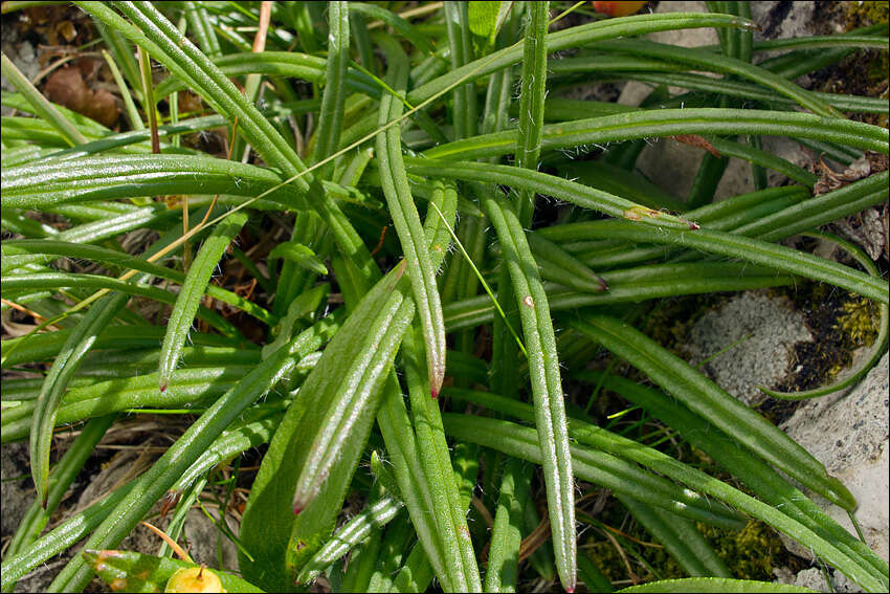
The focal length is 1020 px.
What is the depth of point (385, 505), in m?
0.25
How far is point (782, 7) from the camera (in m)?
0.31
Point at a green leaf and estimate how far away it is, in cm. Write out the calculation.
Position in the image: (194, 294)
Edges: (160, 389), (236, 213)
Apparent span = √((236 − 160)² + (389 − 213)²) = 192 px
True span ≈ 4.7 cm
Distance from the camera = focal length × true span / apparent span = 1020 × 4.7 / 192 = 25.0 cm
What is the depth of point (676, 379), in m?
0.25
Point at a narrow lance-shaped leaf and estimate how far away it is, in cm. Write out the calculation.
Position in the image: (408, 222)
Edges: (390, 43), (437, 395)
Apparent span = √((437 − 390)² + (395 − 43)²) = 355 px
True span ≈ 8.1 cm
Distance from the camera = focal length × true span / apparent span = 1020 × 8.1 / 355 = 23.3 cm
